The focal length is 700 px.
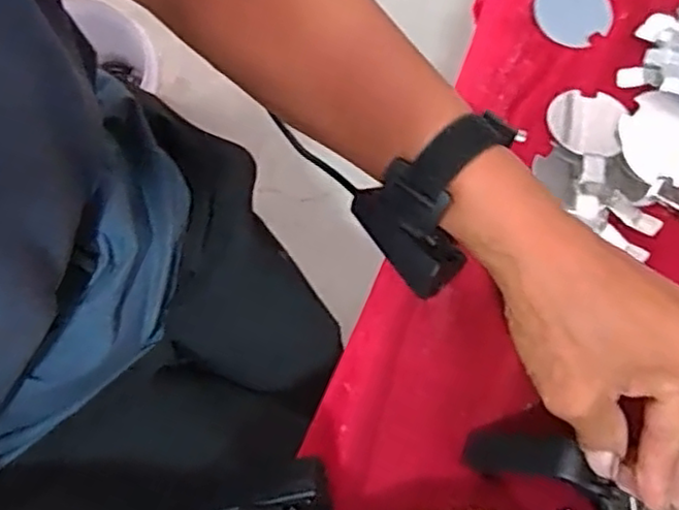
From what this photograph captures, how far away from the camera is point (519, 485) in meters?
0.396

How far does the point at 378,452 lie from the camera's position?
40.2cm

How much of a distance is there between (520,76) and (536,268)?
0.203 m

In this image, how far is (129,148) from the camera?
19.60 inches

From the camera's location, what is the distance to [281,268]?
0.553 metres

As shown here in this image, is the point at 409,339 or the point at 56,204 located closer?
the point at 56,204

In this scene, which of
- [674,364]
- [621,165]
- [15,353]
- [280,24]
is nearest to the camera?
[674,364]

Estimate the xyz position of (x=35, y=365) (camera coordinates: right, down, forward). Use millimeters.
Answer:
(-191, 70, 438)

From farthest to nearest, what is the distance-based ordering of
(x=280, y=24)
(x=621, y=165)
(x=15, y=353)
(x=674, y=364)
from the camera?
(x=621, y=165), (x=15, y=353), (x=280, y=24), (x=674, y=364)

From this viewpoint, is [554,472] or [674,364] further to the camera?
[554,472]

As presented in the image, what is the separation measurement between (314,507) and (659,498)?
0.173 m

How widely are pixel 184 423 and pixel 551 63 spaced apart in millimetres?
350

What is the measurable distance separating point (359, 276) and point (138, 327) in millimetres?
656

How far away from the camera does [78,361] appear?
1.459 ft

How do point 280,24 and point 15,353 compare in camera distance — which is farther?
point 15,353

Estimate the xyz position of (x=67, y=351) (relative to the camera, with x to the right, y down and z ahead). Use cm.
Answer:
(-17.3, 6.1, 44.3)

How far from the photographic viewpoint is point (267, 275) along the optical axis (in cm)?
54.5

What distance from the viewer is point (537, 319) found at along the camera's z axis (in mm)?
315

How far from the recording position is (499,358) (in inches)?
16.26

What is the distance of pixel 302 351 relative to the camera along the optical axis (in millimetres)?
540

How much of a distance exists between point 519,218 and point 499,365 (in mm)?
128

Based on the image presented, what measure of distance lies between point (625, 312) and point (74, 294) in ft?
1.058

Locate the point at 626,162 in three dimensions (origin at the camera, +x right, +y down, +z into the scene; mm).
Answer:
(182, -58, 438)
